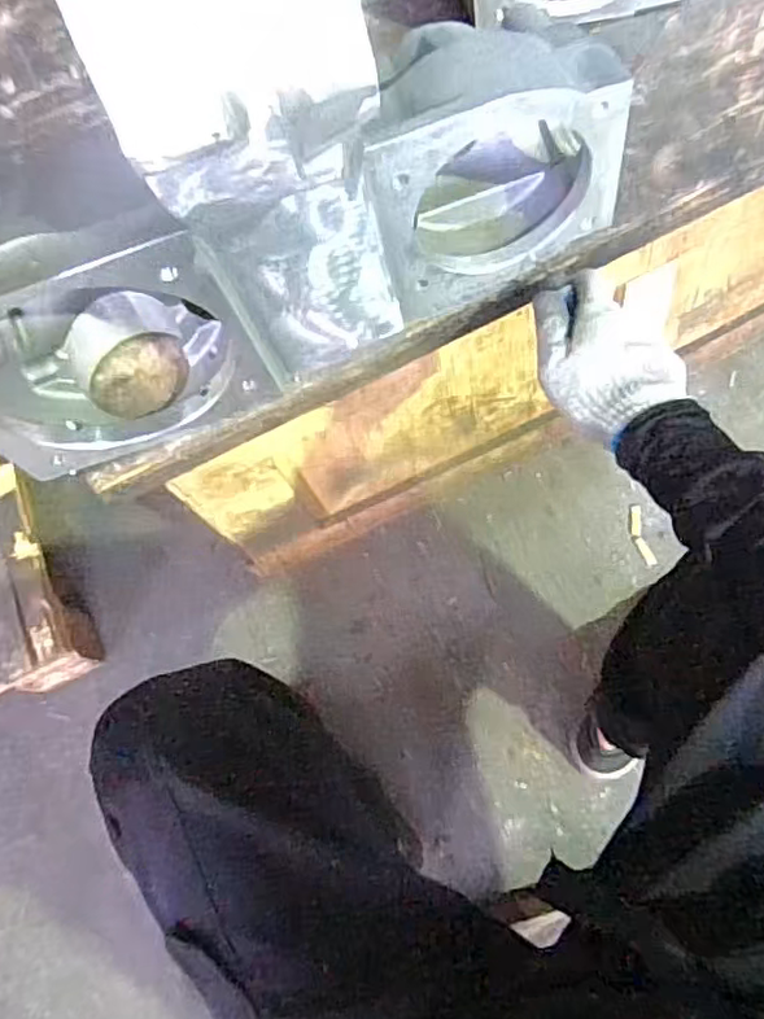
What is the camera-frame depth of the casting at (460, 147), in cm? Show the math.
Edges: (443, 22), (443, 315)
Physical span parallel to the image plane ≈ 20.1 cm
Span in the image = 315 - 22 = 293 px
Focal length ≈ 760 px
Distance from the camera = focal length × physical span / span in the image = 760 × 20.1 / 293 = 52.1 cm
